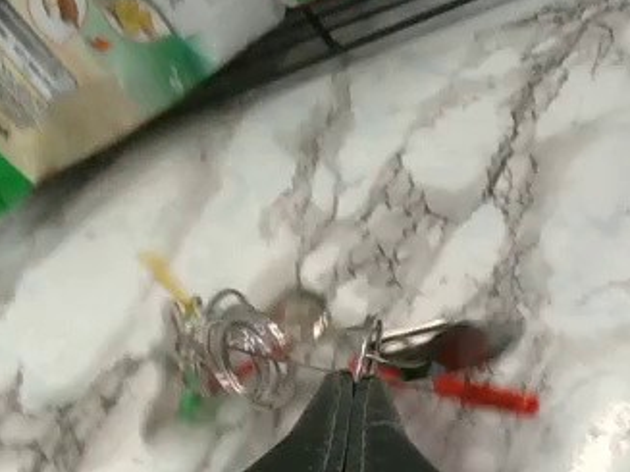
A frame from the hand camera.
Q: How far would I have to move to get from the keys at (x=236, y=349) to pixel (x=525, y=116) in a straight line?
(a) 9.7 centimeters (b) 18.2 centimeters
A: b
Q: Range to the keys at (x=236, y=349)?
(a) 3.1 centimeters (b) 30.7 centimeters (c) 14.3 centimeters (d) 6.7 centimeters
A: b
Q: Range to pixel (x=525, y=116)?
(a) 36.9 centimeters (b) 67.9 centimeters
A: a
